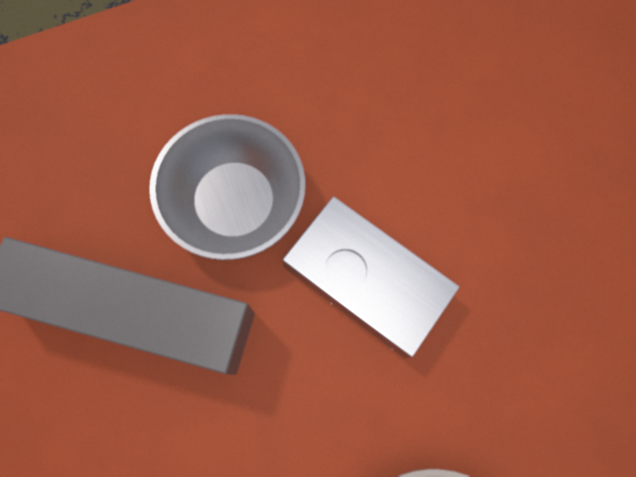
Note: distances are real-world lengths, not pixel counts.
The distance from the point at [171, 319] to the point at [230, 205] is 9 cm.
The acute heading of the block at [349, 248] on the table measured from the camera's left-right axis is 37°.
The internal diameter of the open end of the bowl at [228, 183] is 9 cm.
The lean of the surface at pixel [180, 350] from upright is 90°.
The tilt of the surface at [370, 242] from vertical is 90°.
